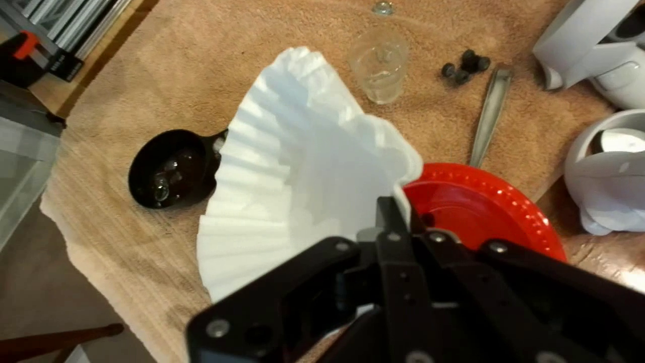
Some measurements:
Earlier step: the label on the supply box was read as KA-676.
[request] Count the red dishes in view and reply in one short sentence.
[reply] There is one red dish.
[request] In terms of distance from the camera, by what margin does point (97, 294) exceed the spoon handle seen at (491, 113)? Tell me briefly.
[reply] The depth of point (97, 294) exceeds that of the spoon handle seen at (491, 113) by 108.5 cm.
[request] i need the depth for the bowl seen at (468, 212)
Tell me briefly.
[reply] From where the picture was taken, the bowl seen at (468, 212) is about 29.4 cm away.
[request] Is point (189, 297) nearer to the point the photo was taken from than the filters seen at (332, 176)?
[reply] No
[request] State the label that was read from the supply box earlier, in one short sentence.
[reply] The supply box label was KA-676.
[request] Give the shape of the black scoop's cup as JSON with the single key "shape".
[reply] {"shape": "round"}
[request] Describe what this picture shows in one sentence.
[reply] A black gripper reaches over a tan towel holding white pleated coffee filters, a red dish, a black scoop, a small clear glass and a metal utensil, with white items at the right edge.
